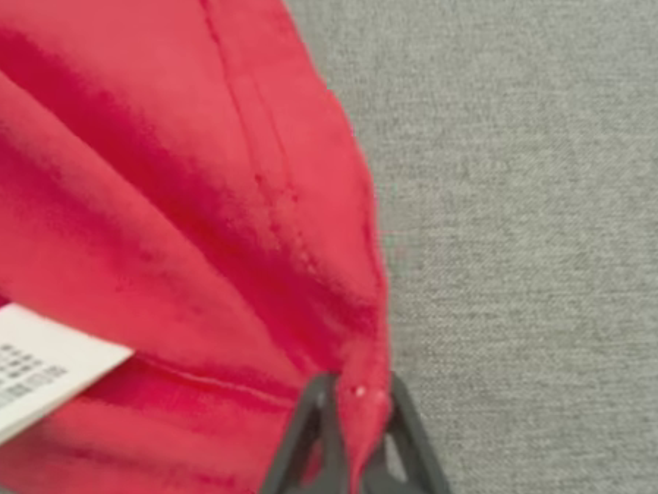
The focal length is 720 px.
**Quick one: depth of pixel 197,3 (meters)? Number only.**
0.184

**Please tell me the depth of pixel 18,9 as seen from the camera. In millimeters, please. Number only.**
167

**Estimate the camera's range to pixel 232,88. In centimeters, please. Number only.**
16.0

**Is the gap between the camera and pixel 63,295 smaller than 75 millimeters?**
No.

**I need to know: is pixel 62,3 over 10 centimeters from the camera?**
Yes.

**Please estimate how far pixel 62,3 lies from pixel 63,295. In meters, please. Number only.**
0.074

